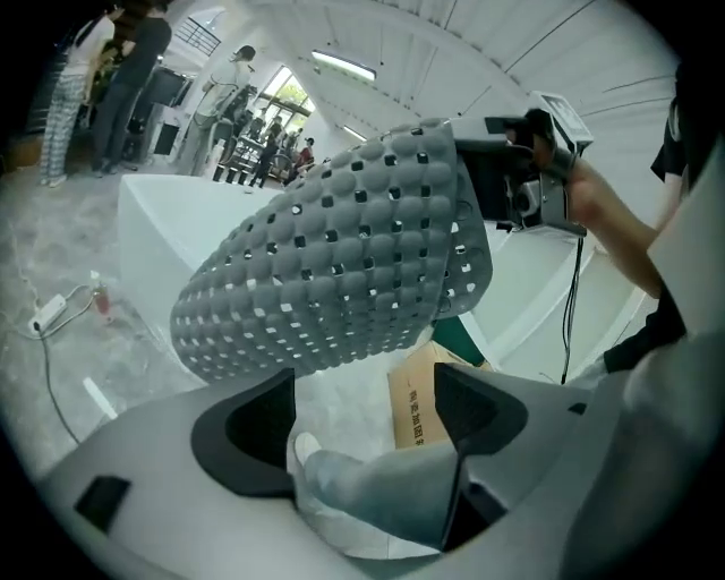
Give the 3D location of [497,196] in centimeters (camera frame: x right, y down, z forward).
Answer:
(14.1, -9.4, 14.3)

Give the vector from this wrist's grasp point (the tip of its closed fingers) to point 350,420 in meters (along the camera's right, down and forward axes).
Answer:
(-0.092, 0.708, 0.696)

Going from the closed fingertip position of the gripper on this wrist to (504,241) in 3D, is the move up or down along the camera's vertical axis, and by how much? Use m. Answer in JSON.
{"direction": "up", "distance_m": 0.923}

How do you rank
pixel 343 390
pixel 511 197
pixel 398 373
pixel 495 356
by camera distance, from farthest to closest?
pixel 495 356
pixel 398 373
pixel 343 390
pixel 511 197

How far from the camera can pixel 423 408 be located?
2.710 ft

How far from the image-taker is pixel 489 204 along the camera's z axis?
15.1 centimetres

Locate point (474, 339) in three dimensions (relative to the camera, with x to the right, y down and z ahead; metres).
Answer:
(1.223, 0.617, 1.697)

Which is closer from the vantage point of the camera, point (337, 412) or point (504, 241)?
point (337, 412)

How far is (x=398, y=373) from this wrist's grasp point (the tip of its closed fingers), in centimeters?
128.0

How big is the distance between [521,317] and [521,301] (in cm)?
29.1

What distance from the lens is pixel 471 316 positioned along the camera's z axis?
8.274ft

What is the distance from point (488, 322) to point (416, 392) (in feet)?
7.09

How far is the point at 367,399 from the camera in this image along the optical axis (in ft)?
3.26

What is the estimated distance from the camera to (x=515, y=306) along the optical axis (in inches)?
80.84

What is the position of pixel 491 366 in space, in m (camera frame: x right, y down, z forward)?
(1.213, 0.793, 1.347)

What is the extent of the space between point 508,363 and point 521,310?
0.77 meters

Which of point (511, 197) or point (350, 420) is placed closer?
point (511, 197)

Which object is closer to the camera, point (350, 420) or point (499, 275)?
point (350, 420)

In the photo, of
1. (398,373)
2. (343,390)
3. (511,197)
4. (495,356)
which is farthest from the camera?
(495,356)

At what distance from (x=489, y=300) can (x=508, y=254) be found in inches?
39.86

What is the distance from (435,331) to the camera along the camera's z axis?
222.6 cm

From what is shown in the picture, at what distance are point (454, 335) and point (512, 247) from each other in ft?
7.48

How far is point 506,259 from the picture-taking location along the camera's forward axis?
2624 millimetres

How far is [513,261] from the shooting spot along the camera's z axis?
2465mm

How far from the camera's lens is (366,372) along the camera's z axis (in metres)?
1.18

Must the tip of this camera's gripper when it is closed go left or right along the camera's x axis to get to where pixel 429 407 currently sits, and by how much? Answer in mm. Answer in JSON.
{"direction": "right", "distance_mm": 348}

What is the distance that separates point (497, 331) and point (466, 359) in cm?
105.9
